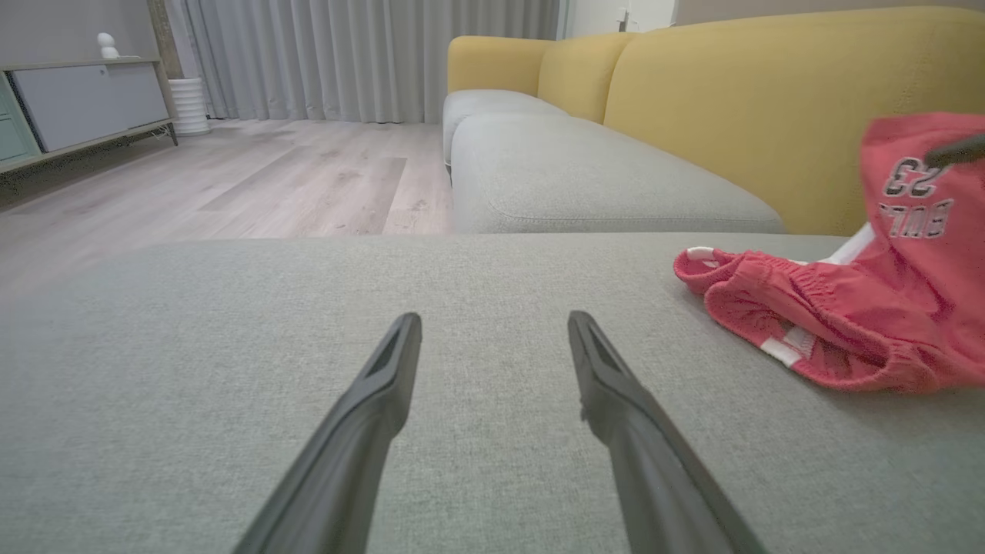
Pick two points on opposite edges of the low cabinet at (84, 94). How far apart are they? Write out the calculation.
True size ≈ 37.5 cm
Endpoints: (82, 62), (88, 146)
Apparent size = √((88 − 82)² + (146 − 62)²) = 84 px
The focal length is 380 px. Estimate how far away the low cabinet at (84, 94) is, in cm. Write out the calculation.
Depth = focal length × true size ÷ apparent size = 380 × 37.5 ÷ 84 = 169.6 cm
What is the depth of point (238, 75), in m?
2.993
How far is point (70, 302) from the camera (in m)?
0.279
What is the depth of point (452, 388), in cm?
20.5
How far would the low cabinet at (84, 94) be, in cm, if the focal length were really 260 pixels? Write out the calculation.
Depth = focal length × true size ÷ apparent size = 260 × 37.5 ÷ 84 = 116.1 cm
